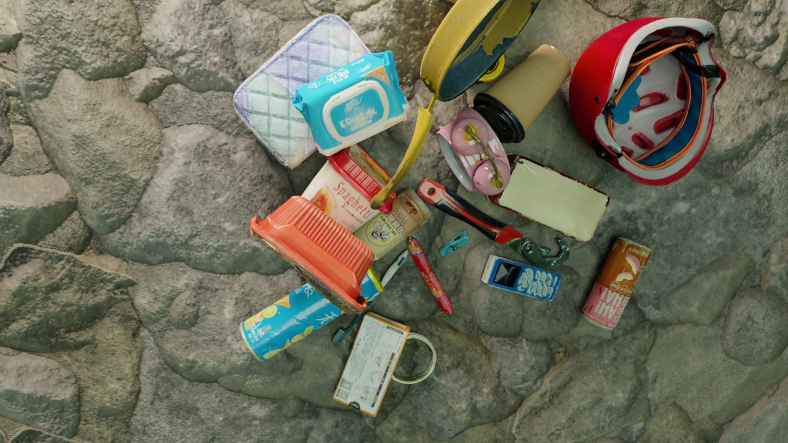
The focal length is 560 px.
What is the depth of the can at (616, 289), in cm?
91.5
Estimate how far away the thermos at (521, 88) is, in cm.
81.3
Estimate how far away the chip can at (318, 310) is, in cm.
84.4
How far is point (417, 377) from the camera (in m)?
0.910
